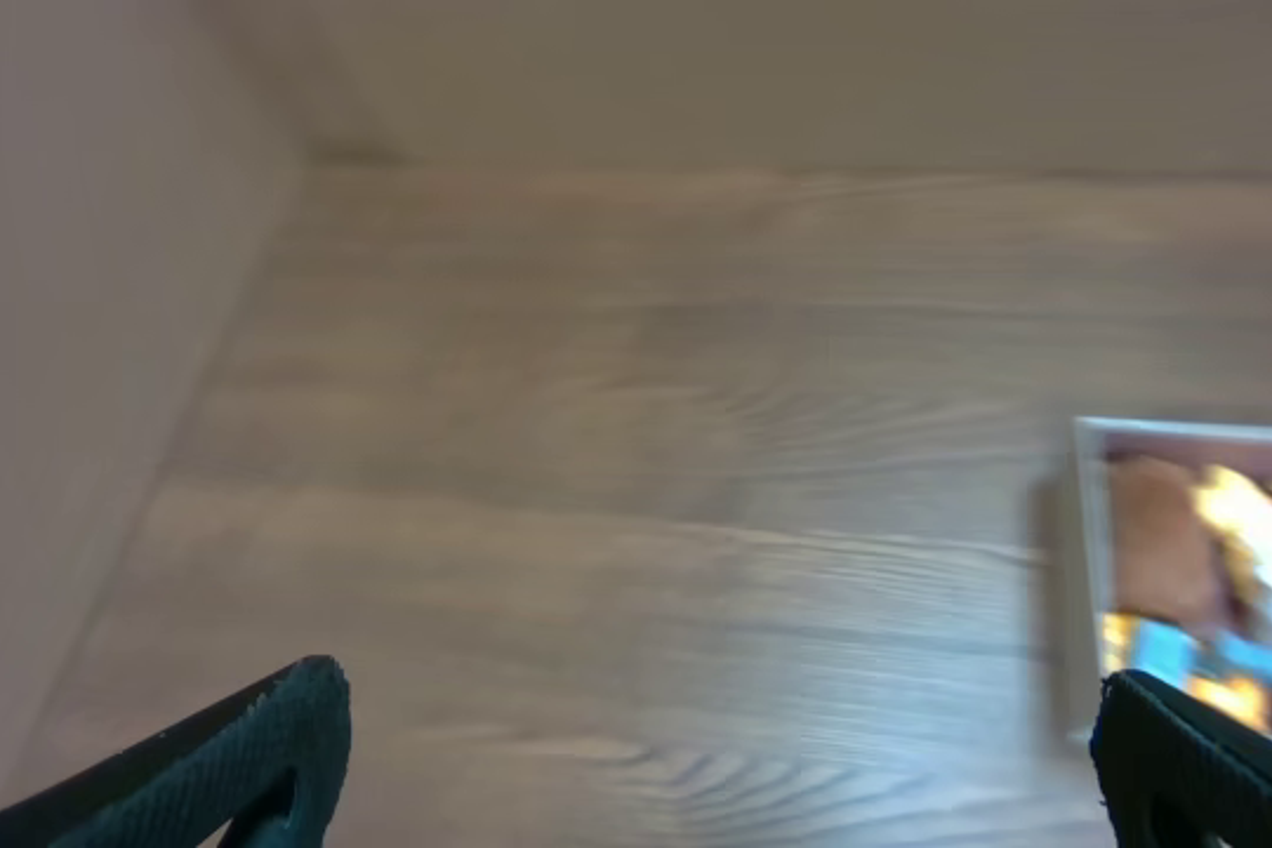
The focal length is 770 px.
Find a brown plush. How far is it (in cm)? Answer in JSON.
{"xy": [1167, 580], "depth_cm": 46.3}
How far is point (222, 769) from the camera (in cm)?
7.1
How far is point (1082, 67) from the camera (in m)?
0.61
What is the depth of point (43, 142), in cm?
52.0
